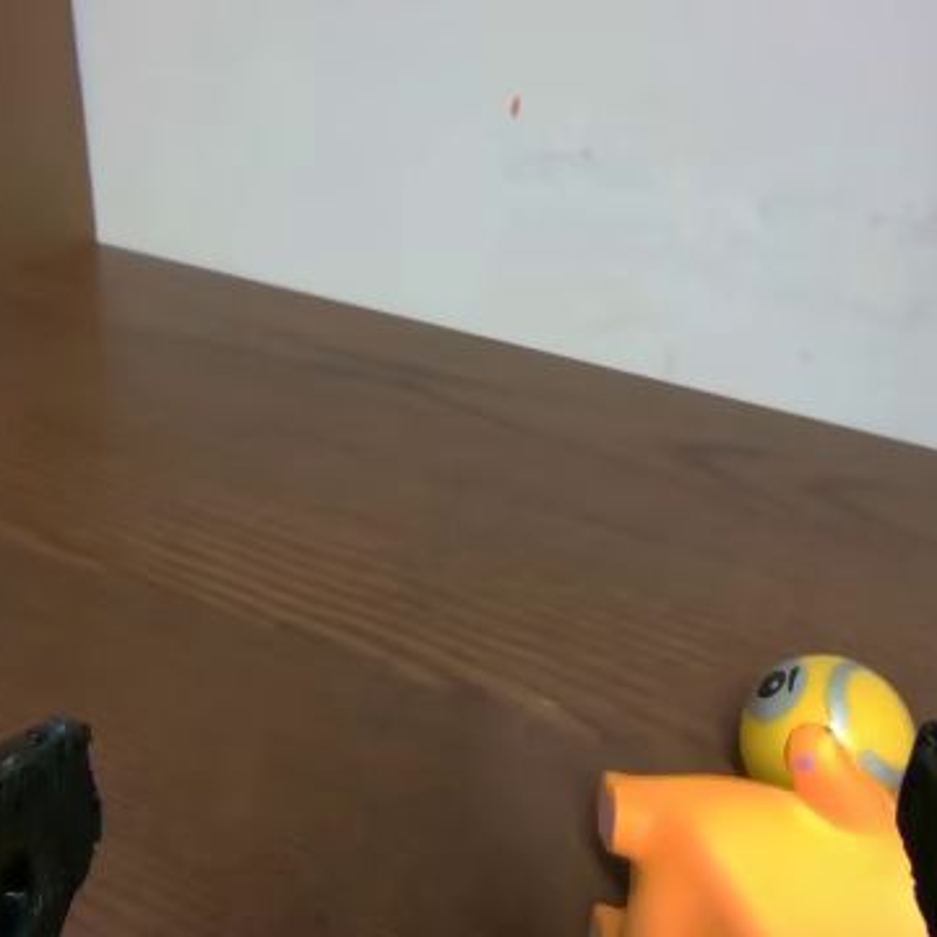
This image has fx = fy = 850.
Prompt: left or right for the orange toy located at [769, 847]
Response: Right

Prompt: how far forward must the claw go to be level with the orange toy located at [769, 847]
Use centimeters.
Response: About 8.0 centimeters

